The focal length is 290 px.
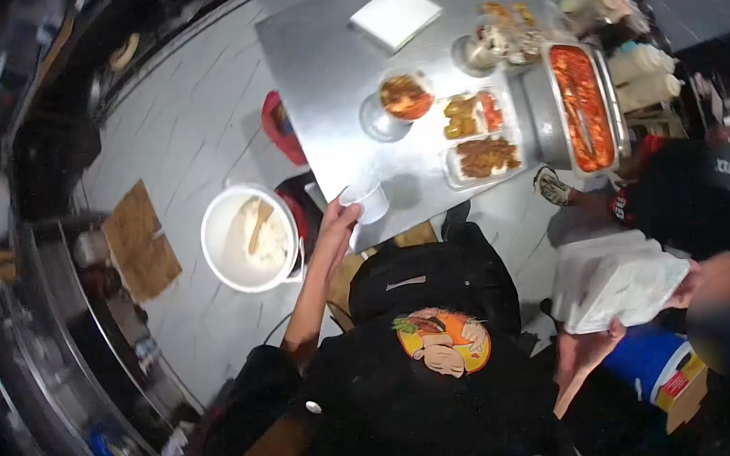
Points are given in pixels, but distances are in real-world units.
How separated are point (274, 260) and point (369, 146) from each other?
46.5 centimetres

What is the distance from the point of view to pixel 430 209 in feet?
2.08

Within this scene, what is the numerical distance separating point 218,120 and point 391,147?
3.646 ft

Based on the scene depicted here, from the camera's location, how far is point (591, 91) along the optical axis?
1.507 feet

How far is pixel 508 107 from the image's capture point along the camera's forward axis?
592 mm

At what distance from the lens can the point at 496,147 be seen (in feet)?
1.87

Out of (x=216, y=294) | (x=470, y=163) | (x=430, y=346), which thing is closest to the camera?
(x=430, y=346)

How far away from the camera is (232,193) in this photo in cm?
71.3

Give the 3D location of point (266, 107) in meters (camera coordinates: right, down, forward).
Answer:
(-0.413, -0.482, 1.074)

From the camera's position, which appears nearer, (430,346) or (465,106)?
(430,346)

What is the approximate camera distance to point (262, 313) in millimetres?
1439

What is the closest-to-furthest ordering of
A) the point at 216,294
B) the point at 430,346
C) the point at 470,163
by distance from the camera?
the point at 430,346 < the point at 470,163 < the point at 216,294

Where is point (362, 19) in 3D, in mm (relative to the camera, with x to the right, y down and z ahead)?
(-20, -459, 524)

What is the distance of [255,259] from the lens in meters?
0.83

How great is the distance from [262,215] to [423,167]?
0.52 m

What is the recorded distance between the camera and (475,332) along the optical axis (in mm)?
316

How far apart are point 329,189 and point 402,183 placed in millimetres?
159

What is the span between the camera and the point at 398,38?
53.5 cm

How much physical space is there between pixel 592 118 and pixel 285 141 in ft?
3.60

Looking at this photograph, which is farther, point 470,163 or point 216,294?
point 216,294

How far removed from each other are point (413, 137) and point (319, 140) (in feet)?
0.68

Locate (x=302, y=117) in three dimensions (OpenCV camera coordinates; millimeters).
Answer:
(-147, -246, 614)
